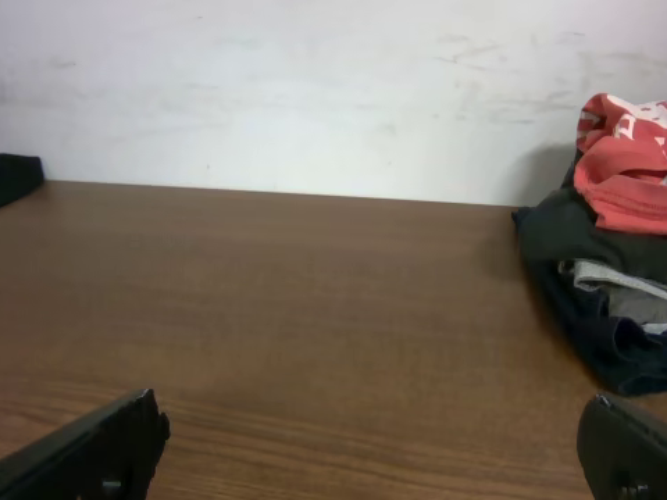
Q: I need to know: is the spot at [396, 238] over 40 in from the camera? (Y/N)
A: N
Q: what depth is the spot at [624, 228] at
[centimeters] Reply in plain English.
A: The spot at [624, 228] is at a depth of 32.7 cm.
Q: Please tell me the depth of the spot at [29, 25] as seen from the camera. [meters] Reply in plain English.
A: The distance between the lens and the spot at [29, 25] is 0.630 m.
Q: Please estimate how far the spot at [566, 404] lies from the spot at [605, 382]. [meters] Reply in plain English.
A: In the real scene, the spot at [566, 404] and the spot at [605, 382] are separated by 0.042 m, point to point.
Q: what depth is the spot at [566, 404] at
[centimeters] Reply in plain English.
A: The distance between the lens and the spot at [566, 404] is 30.2 cm.
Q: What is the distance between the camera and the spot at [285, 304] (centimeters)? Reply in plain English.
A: The distance between the lens and the spot at [285, 304] is 42.6 cm.
